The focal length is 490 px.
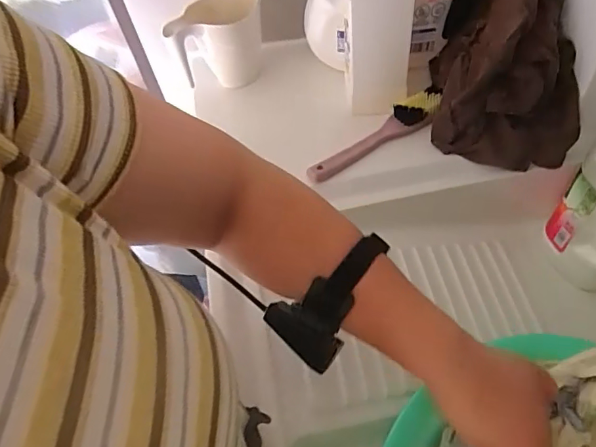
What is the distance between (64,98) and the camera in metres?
0.260

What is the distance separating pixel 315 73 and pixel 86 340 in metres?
0.556

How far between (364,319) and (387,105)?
35.0cm

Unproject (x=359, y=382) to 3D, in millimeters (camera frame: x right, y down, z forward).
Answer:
(65, 157, 486)

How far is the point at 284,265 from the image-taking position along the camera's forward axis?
1.256ft

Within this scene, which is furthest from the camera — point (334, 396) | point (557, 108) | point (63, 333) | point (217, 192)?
point (557, 108)

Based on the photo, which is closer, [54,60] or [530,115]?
[54,60]

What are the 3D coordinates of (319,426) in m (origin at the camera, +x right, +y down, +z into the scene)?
(0.026, 0.190, 0.469)

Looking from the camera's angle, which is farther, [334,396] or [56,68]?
[334,396]

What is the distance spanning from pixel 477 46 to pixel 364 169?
20.7 centimetres

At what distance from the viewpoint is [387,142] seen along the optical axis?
2.012ft

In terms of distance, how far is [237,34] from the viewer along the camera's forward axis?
63.3 centimetres

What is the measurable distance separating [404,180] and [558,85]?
8.77 inches

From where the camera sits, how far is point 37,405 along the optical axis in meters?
0.193

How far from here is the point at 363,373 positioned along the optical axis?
1.604 ft

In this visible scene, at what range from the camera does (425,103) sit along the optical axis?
2.000 ft

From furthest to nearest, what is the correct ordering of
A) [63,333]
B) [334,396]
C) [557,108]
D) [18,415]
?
[557,108], [334,396], [63,333], [18,415]

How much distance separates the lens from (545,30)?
516 millimetres

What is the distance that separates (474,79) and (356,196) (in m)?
0.199

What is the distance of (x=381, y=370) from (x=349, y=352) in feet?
0.120

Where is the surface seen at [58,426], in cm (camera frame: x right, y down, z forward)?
(-8.2, 7.2, 19.6)

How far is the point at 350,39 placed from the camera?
1.849 ft

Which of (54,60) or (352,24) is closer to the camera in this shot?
(54,60)
